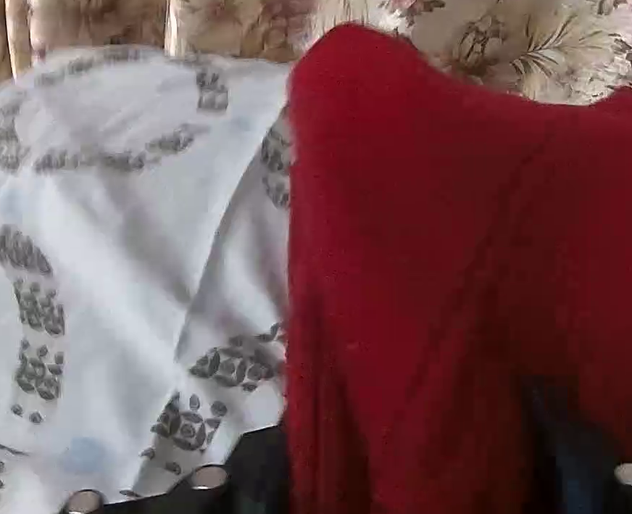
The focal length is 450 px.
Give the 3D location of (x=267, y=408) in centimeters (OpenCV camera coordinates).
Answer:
(-1.7, 4.8, 13.9)

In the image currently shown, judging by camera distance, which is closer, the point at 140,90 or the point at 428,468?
the point at 428,468

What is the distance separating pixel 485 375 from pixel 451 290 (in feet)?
0.080

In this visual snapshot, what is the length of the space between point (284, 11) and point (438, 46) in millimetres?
199

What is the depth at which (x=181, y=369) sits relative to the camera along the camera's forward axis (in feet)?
0.474

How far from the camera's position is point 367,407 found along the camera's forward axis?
0.099 metres

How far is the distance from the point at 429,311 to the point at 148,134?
0.653 feet

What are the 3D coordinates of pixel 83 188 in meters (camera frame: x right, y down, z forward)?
(-0.116, -0.034, 0.198)

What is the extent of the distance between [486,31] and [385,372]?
1.433ft

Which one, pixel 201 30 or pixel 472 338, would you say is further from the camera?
pixel 201 30

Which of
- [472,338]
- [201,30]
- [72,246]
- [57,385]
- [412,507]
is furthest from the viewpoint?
[201,30]

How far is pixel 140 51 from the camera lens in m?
0.317

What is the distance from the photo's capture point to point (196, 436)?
0.424 feet

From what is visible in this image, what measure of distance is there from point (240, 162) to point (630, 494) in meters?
0.217

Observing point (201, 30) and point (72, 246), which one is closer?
point (72, 246)

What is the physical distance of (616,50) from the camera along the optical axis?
1.101 feet

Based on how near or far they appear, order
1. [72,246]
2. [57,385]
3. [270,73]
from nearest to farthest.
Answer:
1. [57,385]
2. [72,246]
3. [270,73]

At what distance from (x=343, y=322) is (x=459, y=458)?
4.3 cm

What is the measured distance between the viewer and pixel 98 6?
44.2 cm

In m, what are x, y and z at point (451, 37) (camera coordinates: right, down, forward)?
(0.121, -0.217, 0.385)

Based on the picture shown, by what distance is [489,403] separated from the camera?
3.84 inches

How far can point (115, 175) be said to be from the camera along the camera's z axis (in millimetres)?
209

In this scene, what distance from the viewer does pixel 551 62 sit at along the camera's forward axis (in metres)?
0.415
